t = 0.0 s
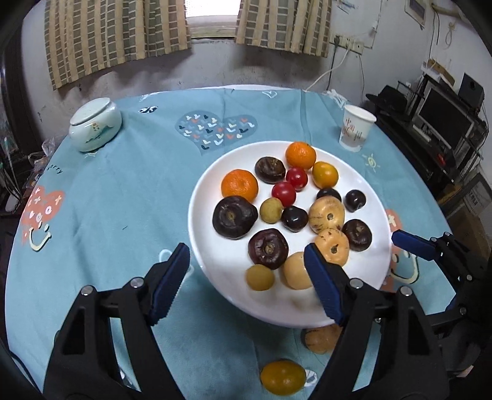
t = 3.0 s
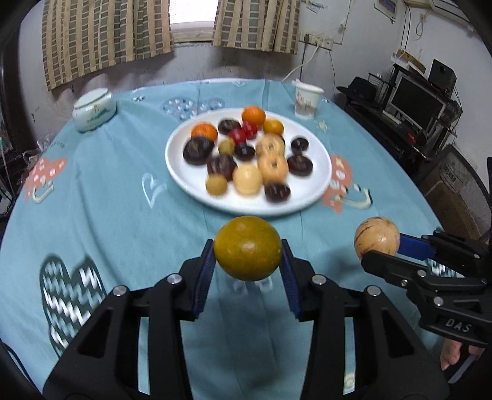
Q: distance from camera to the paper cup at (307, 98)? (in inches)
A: About 15.2 inches.
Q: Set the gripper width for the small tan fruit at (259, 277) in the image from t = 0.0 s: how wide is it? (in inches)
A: Best guess: 1.1 inches.
